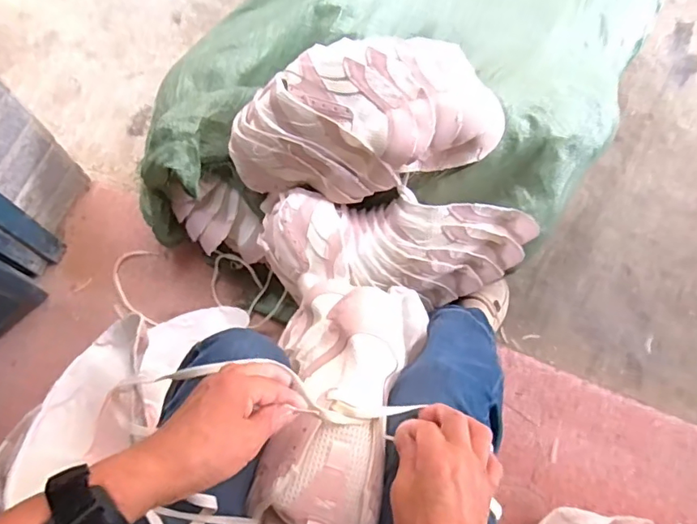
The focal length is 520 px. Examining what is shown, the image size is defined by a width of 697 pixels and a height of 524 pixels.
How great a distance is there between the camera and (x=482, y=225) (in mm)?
731

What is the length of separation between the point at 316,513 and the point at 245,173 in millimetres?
520

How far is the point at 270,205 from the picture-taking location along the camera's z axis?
0.817 metres

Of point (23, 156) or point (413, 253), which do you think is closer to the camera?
point (413, 253)

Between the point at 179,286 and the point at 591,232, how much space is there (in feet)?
2.648

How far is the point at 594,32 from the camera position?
836 mm

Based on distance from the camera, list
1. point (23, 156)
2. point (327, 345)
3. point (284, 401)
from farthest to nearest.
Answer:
point (23, 156) > point (327, 345) > point (284, 401)

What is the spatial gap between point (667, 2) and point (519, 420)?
1154 millimetres

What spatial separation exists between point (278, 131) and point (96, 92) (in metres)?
0.658

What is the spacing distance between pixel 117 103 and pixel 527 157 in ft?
2.883

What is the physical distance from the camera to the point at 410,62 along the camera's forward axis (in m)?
0.695

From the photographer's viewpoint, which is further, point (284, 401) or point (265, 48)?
point (265, 48)

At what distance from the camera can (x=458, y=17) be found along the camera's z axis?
33.74 inches

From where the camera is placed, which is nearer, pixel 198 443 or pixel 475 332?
pixel 198 443

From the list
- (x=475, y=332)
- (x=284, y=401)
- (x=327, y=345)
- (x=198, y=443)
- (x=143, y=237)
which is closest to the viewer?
(x=198, y=443)

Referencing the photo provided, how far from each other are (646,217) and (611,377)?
0.358 m

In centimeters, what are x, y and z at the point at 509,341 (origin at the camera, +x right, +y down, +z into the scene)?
(28.6, 14.1, 92.9)

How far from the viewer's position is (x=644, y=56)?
125.5cm

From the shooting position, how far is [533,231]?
2.487 ft

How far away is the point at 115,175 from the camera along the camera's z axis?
1.087 metres

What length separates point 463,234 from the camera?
0.733 m

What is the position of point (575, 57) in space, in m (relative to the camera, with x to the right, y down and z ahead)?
(0.353, -0.319, 0.816)

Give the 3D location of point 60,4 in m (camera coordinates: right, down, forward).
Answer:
(-0.705, -0.629, 1.279)
